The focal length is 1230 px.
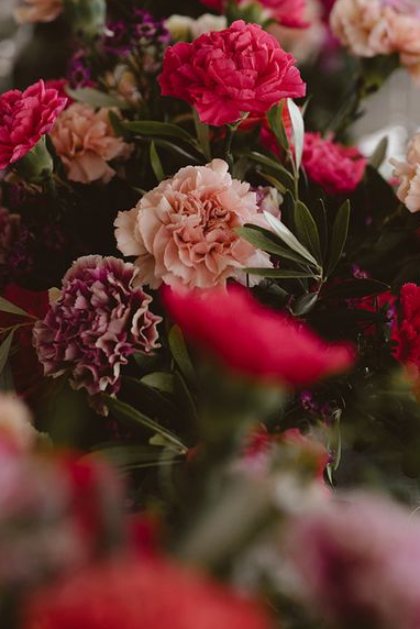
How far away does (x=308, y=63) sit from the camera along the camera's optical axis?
1.20m

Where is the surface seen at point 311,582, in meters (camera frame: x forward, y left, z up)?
(0.41, -0.03, -0.09)

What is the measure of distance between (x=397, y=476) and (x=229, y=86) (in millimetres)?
309

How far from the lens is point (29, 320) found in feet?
2.82

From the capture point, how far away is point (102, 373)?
0.80 metres

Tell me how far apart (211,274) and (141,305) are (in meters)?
0.05

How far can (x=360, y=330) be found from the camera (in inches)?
34.0

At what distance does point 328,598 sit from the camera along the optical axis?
401 millimetres

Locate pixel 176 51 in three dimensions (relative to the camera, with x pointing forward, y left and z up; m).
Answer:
(0.85, 0.02, 0.18)

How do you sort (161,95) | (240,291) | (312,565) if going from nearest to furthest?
(312,565), (240,291), (161,95)

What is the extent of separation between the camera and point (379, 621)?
0.40 metres

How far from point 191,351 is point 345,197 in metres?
0.21

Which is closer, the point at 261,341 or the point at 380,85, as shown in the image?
the point at 261,341

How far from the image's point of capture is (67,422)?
1.46 feet

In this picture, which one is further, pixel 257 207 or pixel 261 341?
pixel 257 207

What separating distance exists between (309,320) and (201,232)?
116mm

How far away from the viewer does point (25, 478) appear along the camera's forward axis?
393 millimetres

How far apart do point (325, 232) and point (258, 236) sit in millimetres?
77

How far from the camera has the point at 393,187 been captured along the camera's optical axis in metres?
0.95

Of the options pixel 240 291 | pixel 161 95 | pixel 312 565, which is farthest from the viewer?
pixel 161 95

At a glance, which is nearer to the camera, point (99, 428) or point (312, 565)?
point (312, 565)

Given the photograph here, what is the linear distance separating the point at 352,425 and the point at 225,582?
448mm

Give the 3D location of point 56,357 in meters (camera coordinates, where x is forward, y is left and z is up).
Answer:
(0.81, 0.10, -0.03)
